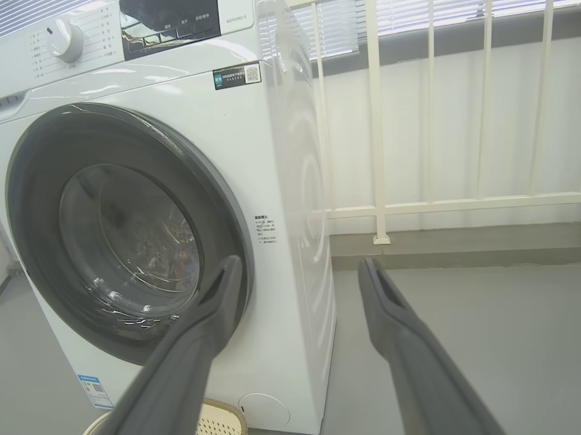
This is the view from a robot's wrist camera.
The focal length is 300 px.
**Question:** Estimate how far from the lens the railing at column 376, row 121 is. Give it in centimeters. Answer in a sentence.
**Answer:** Seen from the camera, the railing at column 376, row 121 lies at a depth of 124.3 cm.

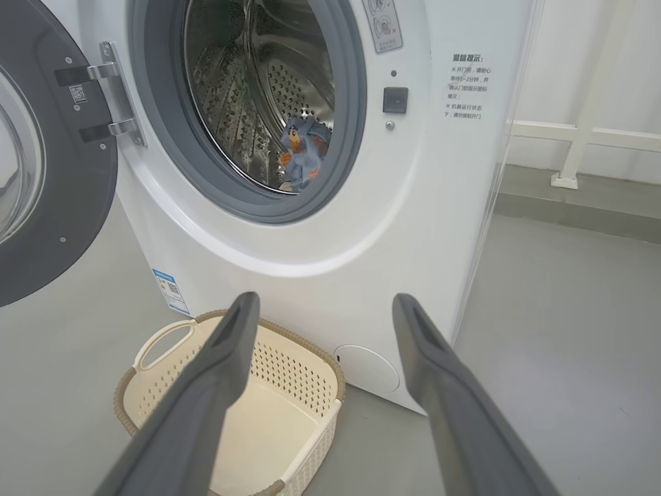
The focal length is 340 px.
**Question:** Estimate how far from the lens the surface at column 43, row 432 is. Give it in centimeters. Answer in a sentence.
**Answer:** Seen from the camera, the surface at column 43, row 432 lies at a depth of 52.2 cm.

